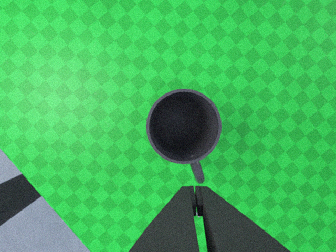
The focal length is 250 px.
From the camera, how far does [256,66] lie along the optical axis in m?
0.357

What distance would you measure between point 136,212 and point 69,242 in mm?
909

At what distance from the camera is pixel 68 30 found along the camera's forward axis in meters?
0.349

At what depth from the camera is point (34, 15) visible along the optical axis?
0.346 metres

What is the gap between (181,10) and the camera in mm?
349

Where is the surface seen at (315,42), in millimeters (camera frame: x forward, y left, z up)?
(356, -208, 118)

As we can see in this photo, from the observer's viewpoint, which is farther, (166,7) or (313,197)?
(313,197)

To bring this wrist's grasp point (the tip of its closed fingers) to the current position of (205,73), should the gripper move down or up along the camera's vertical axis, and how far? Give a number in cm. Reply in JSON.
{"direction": "up", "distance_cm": 10.5}

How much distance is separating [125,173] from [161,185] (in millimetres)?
56

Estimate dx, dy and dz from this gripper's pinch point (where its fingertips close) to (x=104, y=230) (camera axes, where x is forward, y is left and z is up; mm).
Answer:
(249, 106, -122)

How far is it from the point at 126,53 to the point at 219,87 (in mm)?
139

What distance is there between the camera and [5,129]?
1.170ft

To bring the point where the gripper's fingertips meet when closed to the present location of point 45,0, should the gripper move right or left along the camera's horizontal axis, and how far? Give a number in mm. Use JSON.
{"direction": "left", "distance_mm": 180}

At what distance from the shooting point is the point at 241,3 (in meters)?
0.350

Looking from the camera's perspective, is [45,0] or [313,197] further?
[313,197]

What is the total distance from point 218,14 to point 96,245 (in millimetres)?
375

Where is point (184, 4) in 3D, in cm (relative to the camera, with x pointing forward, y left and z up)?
(34.9, -2.3, 16.7)

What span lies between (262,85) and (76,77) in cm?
26.2

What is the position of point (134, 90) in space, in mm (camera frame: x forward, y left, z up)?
(356, 47, 51)

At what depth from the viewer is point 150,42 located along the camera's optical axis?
0.352 metres

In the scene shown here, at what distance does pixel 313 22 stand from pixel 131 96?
275 millimetres

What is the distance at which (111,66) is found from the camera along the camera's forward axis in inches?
13.90

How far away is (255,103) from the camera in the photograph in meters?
0.360

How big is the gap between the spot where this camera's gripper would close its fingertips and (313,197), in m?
0.330
